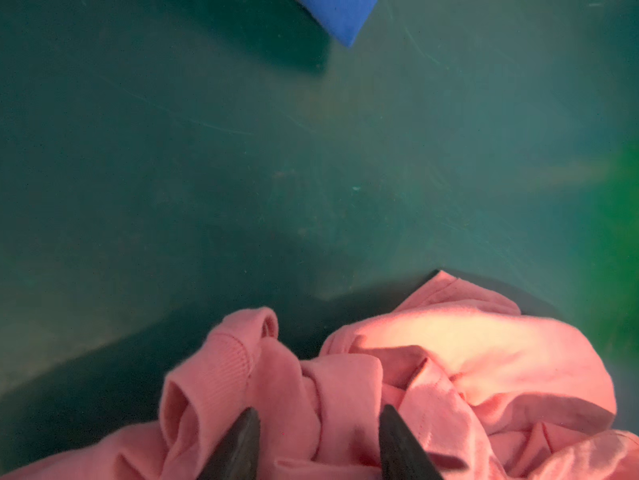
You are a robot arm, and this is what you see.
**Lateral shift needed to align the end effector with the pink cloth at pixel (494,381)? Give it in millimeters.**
right: 135 millimeters

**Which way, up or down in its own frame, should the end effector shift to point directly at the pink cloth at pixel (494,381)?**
down

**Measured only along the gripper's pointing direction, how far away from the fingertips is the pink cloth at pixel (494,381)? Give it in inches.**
3.1 inches

